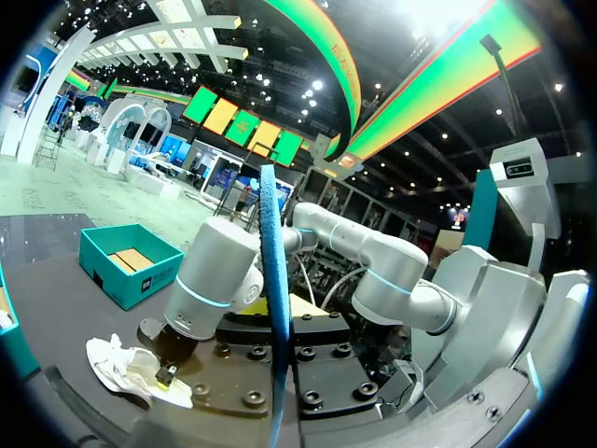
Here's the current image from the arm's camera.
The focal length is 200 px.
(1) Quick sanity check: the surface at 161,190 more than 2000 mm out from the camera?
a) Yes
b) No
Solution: a) Yes
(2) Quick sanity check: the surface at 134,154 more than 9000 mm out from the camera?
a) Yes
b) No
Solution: b) No
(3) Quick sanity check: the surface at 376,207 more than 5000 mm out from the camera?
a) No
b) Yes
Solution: a) No
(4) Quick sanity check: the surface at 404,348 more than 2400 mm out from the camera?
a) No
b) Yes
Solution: a) No
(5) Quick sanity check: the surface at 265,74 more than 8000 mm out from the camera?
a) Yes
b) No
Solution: b) No
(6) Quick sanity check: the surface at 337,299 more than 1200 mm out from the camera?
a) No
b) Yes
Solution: b) Yes
